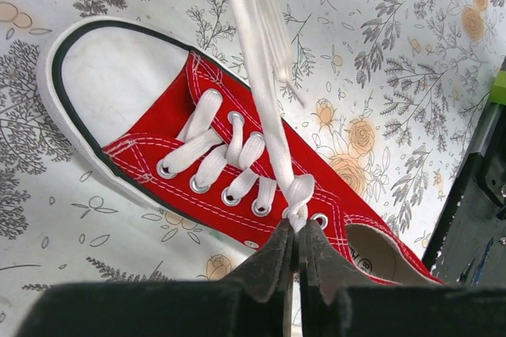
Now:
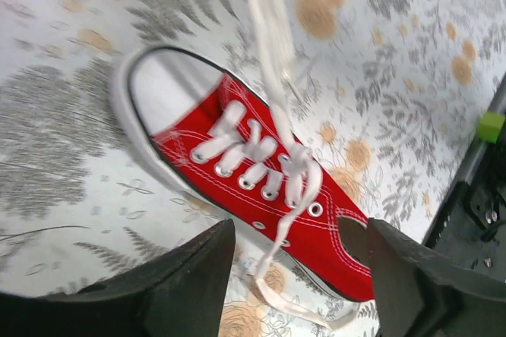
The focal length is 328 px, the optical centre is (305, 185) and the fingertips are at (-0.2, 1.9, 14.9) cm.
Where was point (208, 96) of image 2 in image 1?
[172, 86]
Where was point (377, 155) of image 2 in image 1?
[383, 134]
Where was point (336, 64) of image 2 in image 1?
[331, 26]
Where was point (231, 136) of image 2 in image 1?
[207, 138]
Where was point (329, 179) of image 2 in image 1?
[332, 178]
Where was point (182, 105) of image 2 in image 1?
[137, 103]
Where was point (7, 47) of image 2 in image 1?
out of view
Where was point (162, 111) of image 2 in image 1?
[110, 113]
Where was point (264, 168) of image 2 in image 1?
[253, 176]
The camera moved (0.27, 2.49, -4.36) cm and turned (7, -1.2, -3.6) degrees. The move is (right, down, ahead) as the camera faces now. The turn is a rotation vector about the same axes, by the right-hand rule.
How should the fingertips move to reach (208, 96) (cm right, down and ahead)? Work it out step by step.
Match in image 1: (172, 86)
Lens distortion: small
Without the rotation = (172, 86) rotated by (-7, 1.2, 3.6) degrees = (189, 121)
Parallax in y = 121 - 96 = 25 px
Pixels from centre = 121 - 185 = -64 px
Depth = (focal length * move down - pixels from centre * move ahead) / parallax = (328 * 2.49 - (-64) * (-4.36)) / 25 = (816.72 - 279.04) / 25 = 537.68 / 25 = 21.5 cm
Right of the camera = (x - centre x) * depth / focal length = (208 - 305) * 21.5 / 328 = -6.4 cm
Down from the camera = (y - centre y) * depth / focal length = (96 - 185) * 21.5 / 328 = -5.8 cm
From the fingertips = (right, down, depth) - fingertips = (-6.4, -5.8, 21.5) - (-0.2, 1.9, 14.9) = (-6.2, -7.7, 6.6) cm
Would closing now pinch that exact spot? no
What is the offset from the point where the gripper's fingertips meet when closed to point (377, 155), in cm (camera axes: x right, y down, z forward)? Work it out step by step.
Match in image 1: (383, 134)
Lens distortion: small
Without the rotation = (383, 134) rotated by (-7, 1.2, 3.6) degrees = (391, 179)
Parallax in y = 179 - 155 = 24 px
Pixels from centre = 179 - 185 = -6 px
Depth = (focal length * move down - pixels from centre * move ahead) / parallax = (328 * 2.49 - (-6) * (-4.36)) / 24 = (816.72 - 26.16) / 24 = 790.56 / 24 = 32.9 cm
Right of the camera = (x - centre x) * depth / focal length = (377 - 305) * 32.9 / 328 = 7.2 cm
Down from the camera = (y - centre y) * depth / focal length = (155 - 185) * 32.9 / 328 = -3.0 cm
From the fingertips = (right, down, depth) - fingertips = (7.2, -3.0, 32.9) - (-0.2, 1.9, 14.9) = (7.4, -4.9, 18.0) cm
Would closing now pinch that exact spot? no
